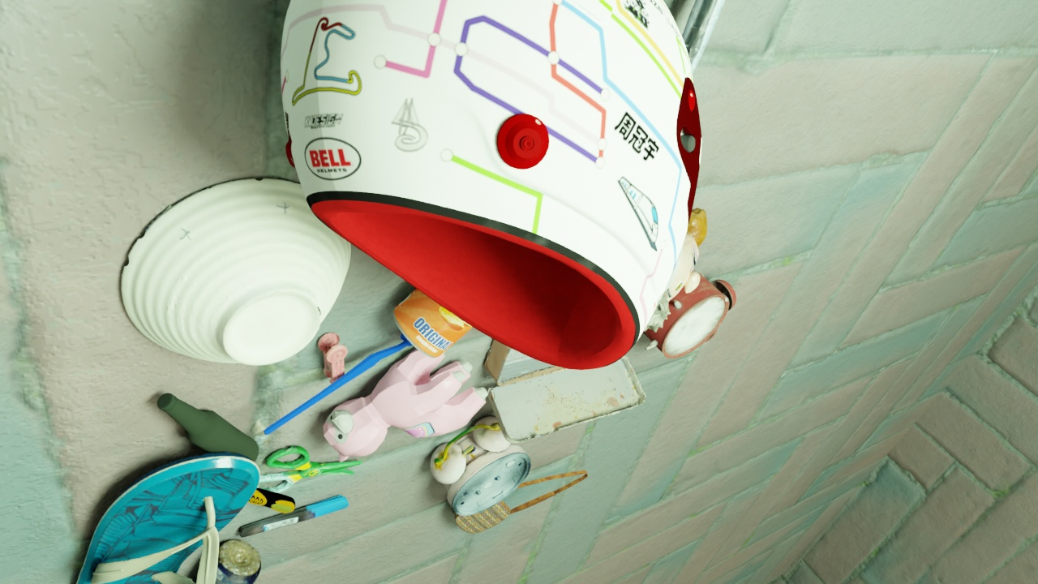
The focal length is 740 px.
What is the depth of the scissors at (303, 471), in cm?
80.7
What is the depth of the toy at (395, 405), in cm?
77.5
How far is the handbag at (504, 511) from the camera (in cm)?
104.3
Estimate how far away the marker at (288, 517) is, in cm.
84.3
